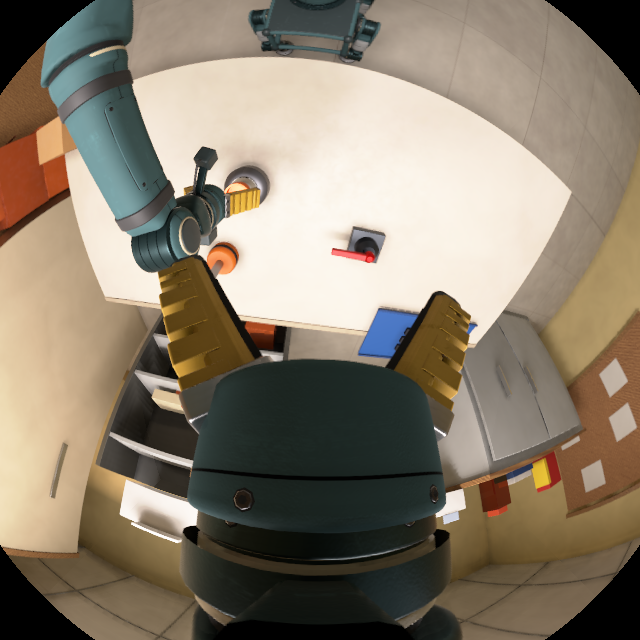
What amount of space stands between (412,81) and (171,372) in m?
2.565

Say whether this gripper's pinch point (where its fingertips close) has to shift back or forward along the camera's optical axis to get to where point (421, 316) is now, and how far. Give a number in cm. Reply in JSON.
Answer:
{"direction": "back", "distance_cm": 2.2}

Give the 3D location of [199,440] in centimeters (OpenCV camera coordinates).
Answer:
(-2.8, 2.8, 4.5)

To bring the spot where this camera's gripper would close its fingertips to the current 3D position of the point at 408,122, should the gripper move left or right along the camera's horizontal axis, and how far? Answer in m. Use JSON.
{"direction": "right", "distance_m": 0.212}

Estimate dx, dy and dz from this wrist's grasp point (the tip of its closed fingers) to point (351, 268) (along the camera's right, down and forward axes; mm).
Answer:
(97, -146, 594)

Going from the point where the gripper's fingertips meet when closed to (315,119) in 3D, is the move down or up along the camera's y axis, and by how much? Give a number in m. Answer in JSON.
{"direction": "up", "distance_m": 0.451}

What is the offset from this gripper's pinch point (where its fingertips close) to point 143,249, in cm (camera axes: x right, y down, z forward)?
(-18.7, -6.2, 7.6)

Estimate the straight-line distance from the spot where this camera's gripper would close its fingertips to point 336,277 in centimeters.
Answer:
63.3

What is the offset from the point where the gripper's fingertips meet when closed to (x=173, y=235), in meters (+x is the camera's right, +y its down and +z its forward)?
(-0.147, -0.072, 0.078)

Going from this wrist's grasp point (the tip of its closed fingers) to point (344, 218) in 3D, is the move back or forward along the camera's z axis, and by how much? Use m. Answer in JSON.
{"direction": "forward", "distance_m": 0.479}

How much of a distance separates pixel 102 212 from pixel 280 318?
0.798 meters

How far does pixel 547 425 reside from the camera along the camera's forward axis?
0.917m

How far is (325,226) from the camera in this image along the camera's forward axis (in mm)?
614

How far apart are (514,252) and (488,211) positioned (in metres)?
0.223

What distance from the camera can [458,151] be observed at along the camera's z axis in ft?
1.405

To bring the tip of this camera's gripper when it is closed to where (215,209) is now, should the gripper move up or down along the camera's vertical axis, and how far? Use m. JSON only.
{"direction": "up", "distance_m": 0.138}

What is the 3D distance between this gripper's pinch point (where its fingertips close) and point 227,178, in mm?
543

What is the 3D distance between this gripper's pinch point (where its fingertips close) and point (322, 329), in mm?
784

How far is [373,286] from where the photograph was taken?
75.9cm

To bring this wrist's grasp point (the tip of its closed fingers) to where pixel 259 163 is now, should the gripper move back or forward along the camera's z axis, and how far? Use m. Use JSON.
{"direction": "forward", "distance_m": 0.367}
